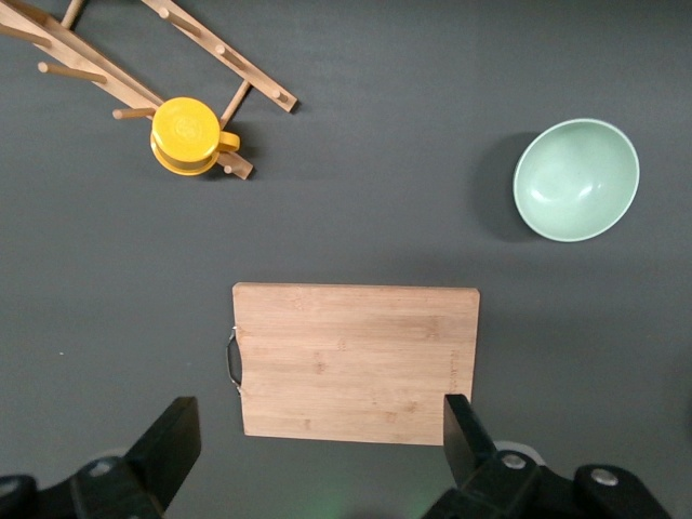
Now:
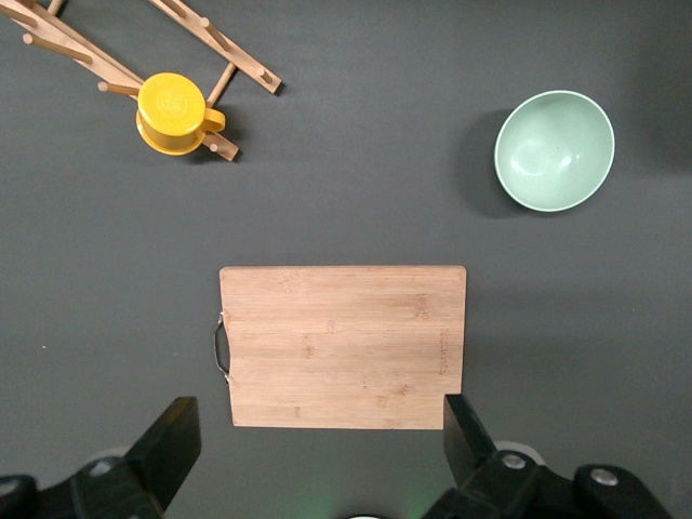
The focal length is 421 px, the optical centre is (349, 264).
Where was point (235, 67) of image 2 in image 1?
[250, 85]
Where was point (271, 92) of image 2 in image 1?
[287, 111]
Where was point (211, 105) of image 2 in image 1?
[225, 123]
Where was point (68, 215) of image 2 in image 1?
[83, 228]
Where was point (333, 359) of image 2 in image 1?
[344, 376]
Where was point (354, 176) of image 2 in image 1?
[369, 197]
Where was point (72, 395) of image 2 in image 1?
[89, 400]
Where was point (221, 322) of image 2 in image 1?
[233, 336]
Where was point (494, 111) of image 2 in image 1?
[515, 134]
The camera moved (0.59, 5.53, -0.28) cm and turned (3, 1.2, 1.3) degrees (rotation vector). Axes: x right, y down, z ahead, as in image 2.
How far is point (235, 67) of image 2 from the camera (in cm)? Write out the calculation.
Match in image 1: (250, 85)
Lens distortion: small
With the camera's turn undone = (250, 85) rotated by (-3, -1.2, -1.3) degrees = (239, 112)
Disparity in y = 112 - 67 = 45 px
Pixels from centre = 112 - 264 = -152 px
Depth = (focal length × move down - pixels from centre × move ahead) / disparity = (421 × 5.53 - (-152) × (-0.28)) / 45 = (2328.13 - 42.56) / 45 = 2285.57 / 45 = 50.8 cm
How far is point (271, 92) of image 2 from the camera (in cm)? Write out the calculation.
Match in image 1: (287, 111)
Lens distortion: small
With the camera's turn undone = (287, 111) rotated by (-3, -1.2, -1.3) degrees = (276, 137)
Disparity in y = 137 - 92 = 45 px
Pixels from centre = 137 - 264 = -127 px
Depth = (focal length × move down - pixels from centre × move ahead) / disparity = (421 × 5.53 - (-127) × (-0.28)) / 45 = (2328.13 - 35.56) / 45 = 2292.57 / 45 = 50.9 cm
